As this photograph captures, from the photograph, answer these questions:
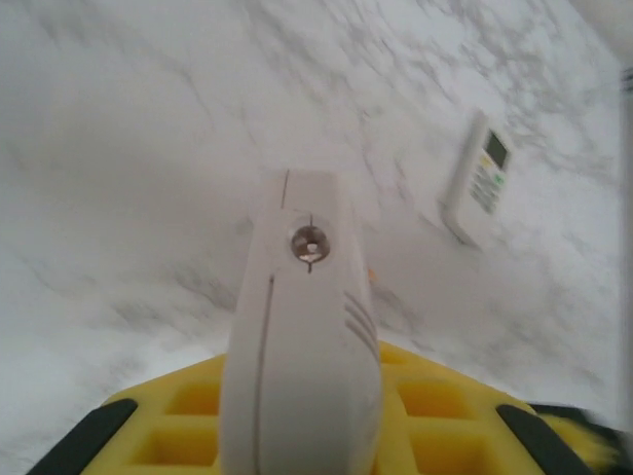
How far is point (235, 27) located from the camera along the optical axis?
255mm

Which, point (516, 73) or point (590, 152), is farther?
point (590, 152)

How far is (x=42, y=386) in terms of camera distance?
0.607 ft

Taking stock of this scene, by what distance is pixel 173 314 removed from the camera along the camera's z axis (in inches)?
8.75

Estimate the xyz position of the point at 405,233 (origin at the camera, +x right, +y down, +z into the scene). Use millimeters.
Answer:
(74, -3, 337)

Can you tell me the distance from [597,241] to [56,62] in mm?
657

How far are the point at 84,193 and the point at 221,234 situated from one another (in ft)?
0.248

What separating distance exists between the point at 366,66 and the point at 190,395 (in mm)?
309

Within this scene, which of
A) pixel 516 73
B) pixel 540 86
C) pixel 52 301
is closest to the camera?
pixel 52 301

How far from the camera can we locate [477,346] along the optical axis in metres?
0.386

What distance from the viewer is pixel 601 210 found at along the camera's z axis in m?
0.587

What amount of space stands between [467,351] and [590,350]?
278 millimetres

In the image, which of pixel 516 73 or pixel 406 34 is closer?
pixel 406 34

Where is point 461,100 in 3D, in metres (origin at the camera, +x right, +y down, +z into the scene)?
(0.144, -0.136, 0.397)

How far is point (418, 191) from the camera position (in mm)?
350

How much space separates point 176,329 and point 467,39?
0.392 m

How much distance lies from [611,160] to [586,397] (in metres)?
0.360

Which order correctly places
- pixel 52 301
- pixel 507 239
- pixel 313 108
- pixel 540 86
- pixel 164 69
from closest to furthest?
1. pixel 52 301
2. pixel 164 69
3. pixel 313 108
4. pixel 507 239
5. pixel 540 86

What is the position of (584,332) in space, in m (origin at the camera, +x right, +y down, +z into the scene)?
(0.350, 0.124, 0.526)

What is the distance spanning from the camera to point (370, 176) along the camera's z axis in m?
0.317

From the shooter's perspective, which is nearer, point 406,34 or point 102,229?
point 102,229

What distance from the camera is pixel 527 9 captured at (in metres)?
0.491

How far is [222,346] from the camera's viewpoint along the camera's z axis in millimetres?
238
